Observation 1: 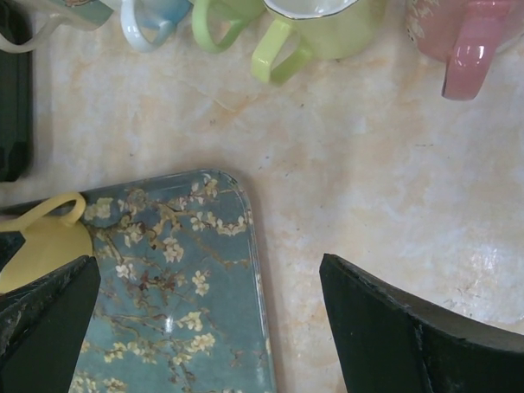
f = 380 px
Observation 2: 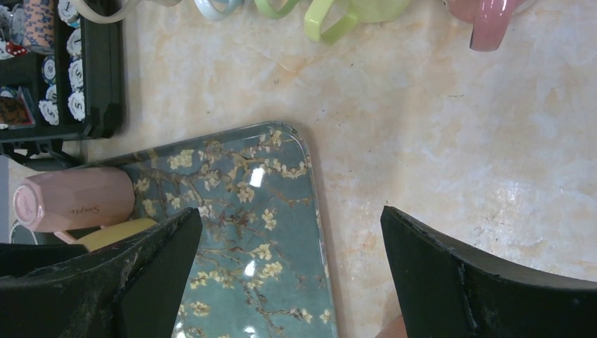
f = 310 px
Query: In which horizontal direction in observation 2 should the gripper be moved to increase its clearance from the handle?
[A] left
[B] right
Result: A
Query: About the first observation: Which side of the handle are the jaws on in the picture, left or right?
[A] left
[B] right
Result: A
